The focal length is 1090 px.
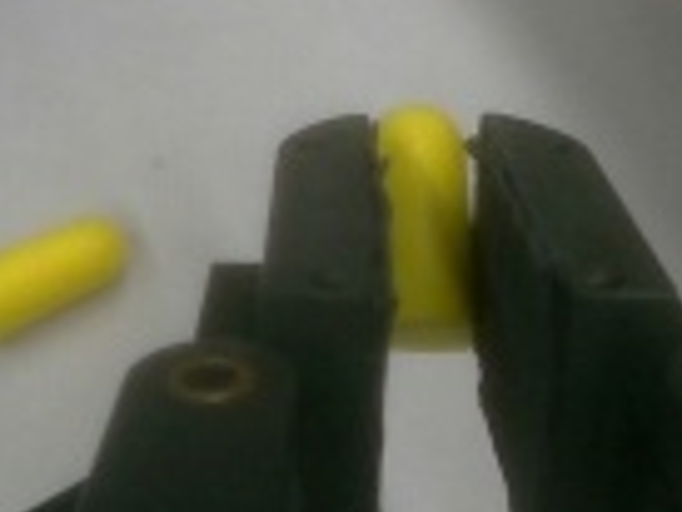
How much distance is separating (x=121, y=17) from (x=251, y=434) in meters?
0.14

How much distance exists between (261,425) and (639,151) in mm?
127

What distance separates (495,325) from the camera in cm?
8.6

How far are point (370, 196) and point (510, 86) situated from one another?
0.336 ft

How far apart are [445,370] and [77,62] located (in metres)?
0.08

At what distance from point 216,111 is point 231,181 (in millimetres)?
13

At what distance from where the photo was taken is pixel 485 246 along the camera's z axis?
0.292 feet

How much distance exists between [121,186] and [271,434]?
0.12 m

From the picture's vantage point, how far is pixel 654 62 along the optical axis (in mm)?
183

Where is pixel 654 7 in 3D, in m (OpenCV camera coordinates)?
(0.055, -0.044, 0.186)

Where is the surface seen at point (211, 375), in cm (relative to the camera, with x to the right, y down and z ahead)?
(-0.8, 0.7, 6.9)

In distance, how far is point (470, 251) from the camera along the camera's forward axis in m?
0.09

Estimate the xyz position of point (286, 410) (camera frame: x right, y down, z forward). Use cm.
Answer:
(-0.3, 0.9, 6.6)

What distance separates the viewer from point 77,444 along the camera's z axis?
0.519ft

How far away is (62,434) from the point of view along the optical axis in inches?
6.24

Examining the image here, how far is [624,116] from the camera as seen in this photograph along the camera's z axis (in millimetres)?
179

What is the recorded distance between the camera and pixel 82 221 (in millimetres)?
161

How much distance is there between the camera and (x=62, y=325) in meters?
0.16
